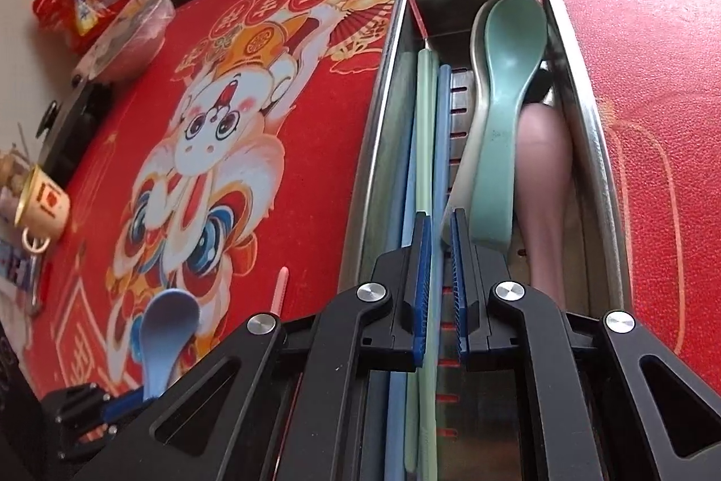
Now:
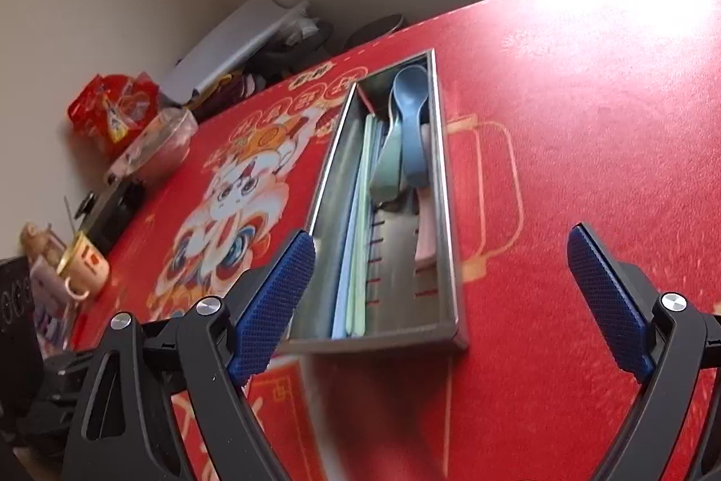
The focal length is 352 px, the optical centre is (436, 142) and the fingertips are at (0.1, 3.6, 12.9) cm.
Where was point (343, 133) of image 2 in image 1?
[392, 81]
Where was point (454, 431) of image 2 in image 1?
out of view
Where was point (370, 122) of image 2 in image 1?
[425, 62]
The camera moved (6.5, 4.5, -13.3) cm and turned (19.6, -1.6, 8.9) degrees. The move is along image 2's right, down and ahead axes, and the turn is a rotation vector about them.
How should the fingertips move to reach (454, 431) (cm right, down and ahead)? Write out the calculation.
Same point in image 1: out of view, so can't triangulate
Depth by eye ≈ 12.0 cm
Right of the camera ≈ 0.8 cm
Down from the camera ≈ 13.2 cm
From the fingertips = (right, down, depth) − fingertips = (0.8, 13.2, 12.0) − (0.1, 3.6, 12.9) = (0.7, 9.6, -0.9) cm
Between the fingers? no
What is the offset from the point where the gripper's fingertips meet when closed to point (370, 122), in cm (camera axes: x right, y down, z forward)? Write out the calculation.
Same point in image 1: (425, 62)
Lens distortion: small
Without the rotation = (425, 62) rotated by (-19.6, 1.6, -8.9) degrees = (432, 185)
Disparity in y = 185 − 122 = 63 px
Pixels from centre = 185 − 142 = 43 px
Depth = (focal length × move down − pixels from centre × move ahead) ÷ disparity = (352 × 4.5 − 43 × (-13.3)) ÷ 63 = (1584 − (-571.9)) ÷ 63 = 2155.9 ÷ 63 = 34.2 cm
Right of the camera = (x − centre x) × depth ÷ focal length = (370 − 436) × 34.2 ÷ 352 = -6.4 cm
Down from the camera = (y − centre y) × depth ÷ focal length = (122 − 142) × 34.2 ÷ 352 = -1.9 cm
From the fingertips = (right, down, depth) − fingertips = (-6.4, -1.9, 34.2) − (0.1, 3.6, 12.9) = (-6.5, -5.5, 21.3) cm
Between the fingers? no
